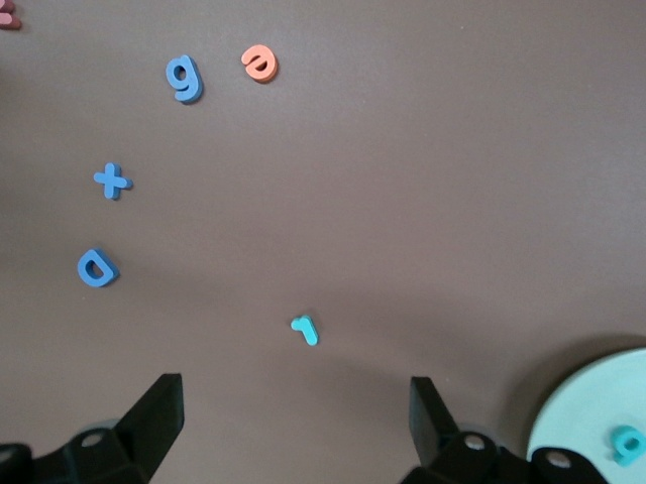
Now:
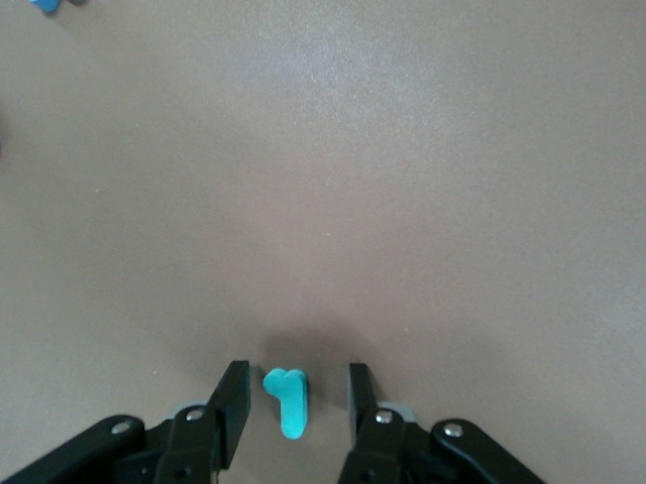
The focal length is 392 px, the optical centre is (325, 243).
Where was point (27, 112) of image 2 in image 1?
[125, 249]
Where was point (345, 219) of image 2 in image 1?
[297, 241]
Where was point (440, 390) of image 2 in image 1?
[368, 298]
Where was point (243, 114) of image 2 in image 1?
[232, 212]
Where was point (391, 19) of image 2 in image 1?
[280, 146]
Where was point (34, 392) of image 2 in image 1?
[187, 378]
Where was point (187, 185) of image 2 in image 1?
[219, 254]
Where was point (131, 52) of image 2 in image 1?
[165, 203]
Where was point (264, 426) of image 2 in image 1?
[300, 346]
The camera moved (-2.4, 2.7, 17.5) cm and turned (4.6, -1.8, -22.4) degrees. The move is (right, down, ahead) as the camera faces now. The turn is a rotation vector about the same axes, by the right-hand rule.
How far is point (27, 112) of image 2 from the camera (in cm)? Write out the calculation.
Match in image 1: (125, 249)
Lens distortion: small
Corrected for the turn = (125, 249) rotated by (-4.6, 1.8, 22.4) degrees = (147, 206)
Parallax in x = 147 − 27 = 120 px
Pixels from centre = 147 − 325 = -178 px
Depth = (focal length × move right − pixels from centre × move ahead) ÷ parallax = (392 × (-2.4) − (-178) × 17.5) ÷ 120 = (-940.8 − (-3115)) ÷ 120 = 2174.2 ÷ 120 = 18.1 cm
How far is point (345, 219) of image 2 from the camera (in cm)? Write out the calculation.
Match in image 1: (297, 241)
Lens distortion: small
Corrected for the turn = (297, 241) rotated by (-4.6, 1.8, 22.4) degrees = (306, 264)
Parallax in y = 264 − 219 = 45 px
Pixels from centre = 264 − 243 = 21 px
Depth = (focal length × move down − pixels from centre × move ahead) ÷ parallax = (392 × 2.7 − 21 × 17.5) ÷ 45 = (1058.4 − 367.5) ÷ 45 = 690.9 ÷ 45 = 15.4 cm
